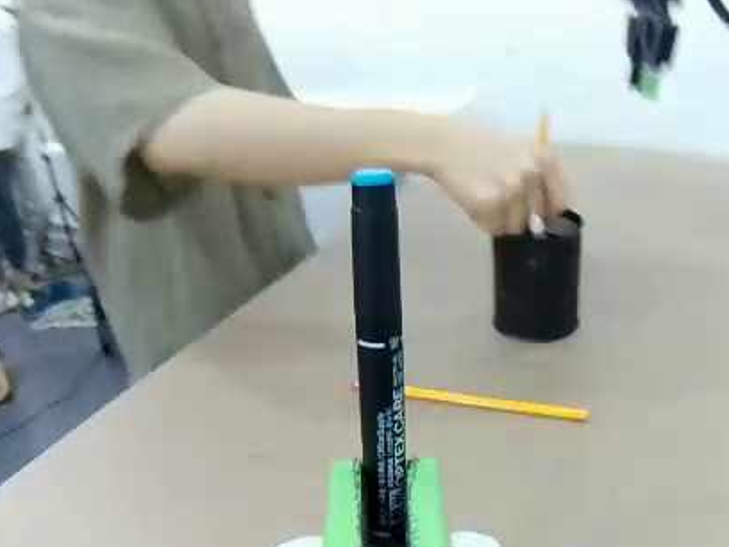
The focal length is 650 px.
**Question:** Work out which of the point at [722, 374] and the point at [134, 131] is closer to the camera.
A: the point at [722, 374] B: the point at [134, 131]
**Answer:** A

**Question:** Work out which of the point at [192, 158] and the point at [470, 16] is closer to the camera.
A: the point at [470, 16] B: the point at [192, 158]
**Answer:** B

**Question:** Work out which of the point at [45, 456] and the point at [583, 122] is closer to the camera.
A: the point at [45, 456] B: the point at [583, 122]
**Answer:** A

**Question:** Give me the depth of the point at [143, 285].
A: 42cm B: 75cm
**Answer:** B

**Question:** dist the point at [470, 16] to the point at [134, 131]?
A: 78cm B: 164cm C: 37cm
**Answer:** B

